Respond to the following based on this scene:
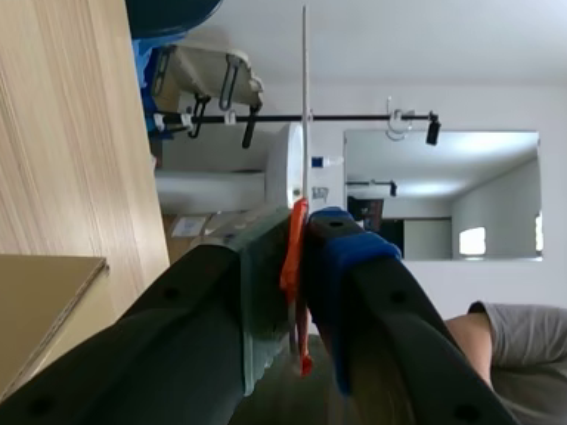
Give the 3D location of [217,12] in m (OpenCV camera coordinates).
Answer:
(-0.204, -0.634, 1.863)

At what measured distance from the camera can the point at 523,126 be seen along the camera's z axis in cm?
233.0

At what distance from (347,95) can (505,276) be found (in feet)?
3.336

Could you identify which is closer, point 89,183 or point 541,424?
point 89,183

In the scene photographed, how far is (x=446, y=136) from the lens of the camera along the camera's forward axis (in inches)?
93.75

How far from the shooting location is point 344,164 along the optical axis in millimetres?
2467

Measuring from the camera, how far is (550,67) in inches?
83.77

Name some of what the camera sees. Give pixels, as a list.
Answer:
- white disc paddle [306,98]

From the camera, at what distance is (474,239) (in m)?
2.746

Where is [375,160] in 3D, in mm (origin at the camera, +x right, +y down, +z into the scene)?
(430, -242, 2647)

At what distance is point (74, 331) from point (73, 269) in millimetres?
25

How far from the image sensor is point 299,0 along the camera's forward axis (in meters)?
1.764

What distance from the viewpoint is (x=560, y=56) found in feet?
6.656

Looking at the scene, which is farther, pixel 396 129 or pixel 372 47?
pixel 396 129

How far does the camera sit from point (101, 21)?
1.453 feet

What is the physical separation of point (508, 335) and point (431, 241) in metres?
1.933

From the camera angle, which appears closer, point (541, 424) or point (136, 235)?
point (136, 235)

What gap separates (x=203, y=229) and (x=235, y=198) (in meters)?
0.219
